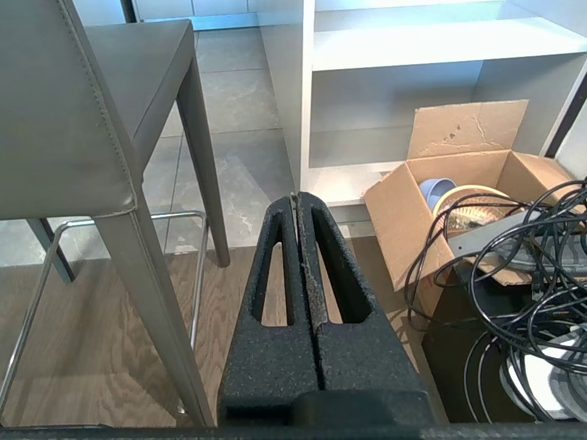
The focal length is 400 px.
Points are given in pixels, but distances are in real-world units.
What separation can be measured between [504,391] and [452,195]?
16.85 inches

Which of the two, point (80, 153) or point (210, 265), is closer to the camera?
point (80, 153)

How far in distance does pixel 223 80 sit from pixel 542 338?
158.2cm

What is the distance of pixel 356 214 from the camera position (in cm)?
106.0

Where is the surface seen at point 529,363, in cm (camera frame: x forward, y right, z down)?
(50.7, 29.0, 17.8)

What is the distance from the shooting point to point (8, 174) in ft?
0.935

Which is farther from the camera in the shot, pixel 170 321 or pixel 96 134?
pixel 170 321

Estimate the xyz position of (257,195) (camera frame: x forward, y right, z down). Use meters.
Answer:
(1.166, -0.107, -0.071)

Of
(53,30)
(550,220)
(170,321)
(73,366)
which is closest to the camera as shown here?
(53,30)

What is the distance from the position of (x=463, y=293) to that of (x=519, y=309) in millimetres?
88

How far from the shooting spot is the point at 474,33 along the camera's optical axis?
856 millimetres

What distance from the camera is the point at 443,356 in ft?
2.346

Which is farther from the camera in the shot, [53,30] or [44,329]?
[44,329]

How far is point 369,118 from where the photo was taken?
4.027ft

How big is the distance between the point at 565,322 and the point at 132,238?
0.548m

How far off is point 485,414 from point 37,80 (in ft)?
2.026

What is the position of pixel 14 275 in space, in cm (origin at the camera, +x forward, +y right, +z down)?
(94.1, -69.9, 13.8)

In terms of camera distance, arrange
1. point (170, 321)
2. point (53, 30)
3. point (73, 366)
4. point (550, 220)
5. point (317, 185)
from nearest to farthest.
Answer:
point (53, 30) → point (170, 321) → point (550, 220) → point (73, 366) → point (317, 185)

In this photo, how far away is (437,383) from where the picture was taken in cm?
74.9

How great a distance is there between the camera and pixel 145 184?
1.214m

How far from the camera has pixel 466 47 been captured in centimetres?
79.9

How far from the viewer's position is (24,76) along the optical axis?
240mm

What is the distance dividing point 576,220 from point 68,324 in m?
0.959
